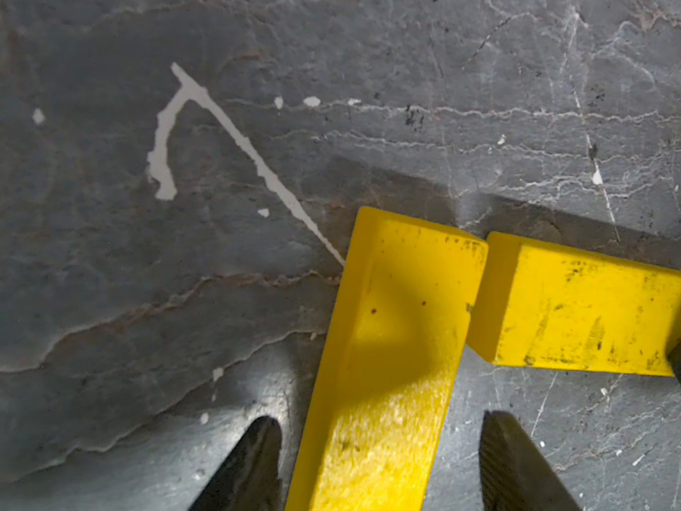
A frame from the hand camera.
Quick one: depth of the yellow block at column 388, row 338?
10.4cm
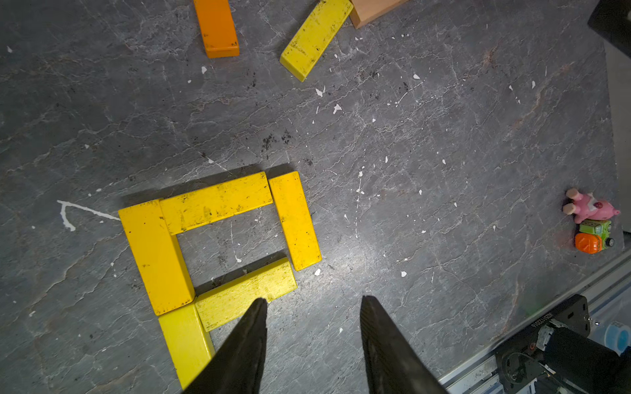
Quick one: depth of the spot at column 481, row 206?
30.2cm
